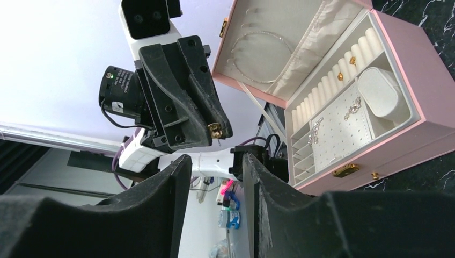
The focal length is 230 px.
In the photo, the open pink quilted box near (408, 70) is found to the right of the gripper.
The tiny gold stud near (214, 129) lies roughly three centimetres from the fingertips.
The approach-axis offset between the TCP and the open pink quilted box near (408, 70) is eleven centimetres.
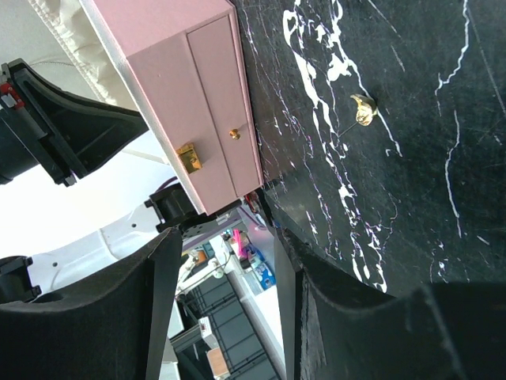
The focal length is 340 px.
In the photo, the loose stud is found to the right of the gripper.
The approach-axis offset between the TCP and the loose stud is four centimetres.
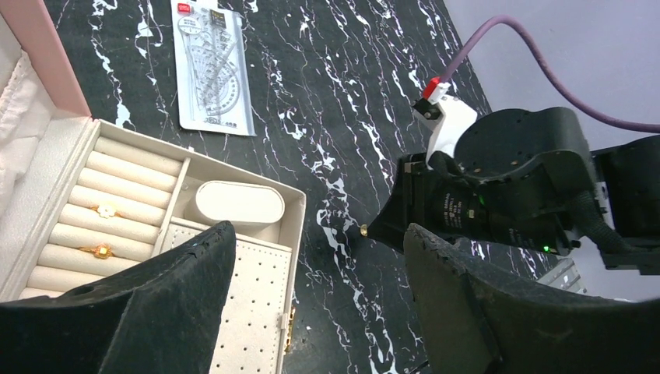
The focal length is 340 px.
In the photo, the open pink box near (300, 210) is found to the left of the gripper.
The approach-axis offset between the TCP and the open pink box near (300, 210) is nine centimetres.
